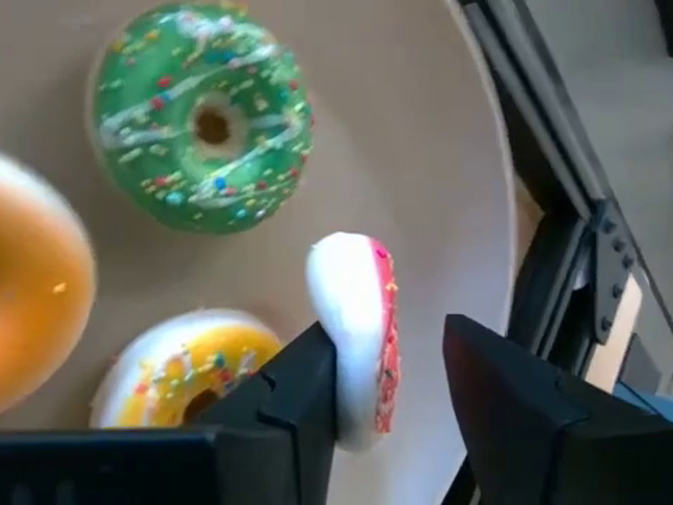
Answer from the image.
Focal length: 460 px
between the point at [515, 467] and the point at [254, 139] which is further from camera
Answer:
point at [254, 139]
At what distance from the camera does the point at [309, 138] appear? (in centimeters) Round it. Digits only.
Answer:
12
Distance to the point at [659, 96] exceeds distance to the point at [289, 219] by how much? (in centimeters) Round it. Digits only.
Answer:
262
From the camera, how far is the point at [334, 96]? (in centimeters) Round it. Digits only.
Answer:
13
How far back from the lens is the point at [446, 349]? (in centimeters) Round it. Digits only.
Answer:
10
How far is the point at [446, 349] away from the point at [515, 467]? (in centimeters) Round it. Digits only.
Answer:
4
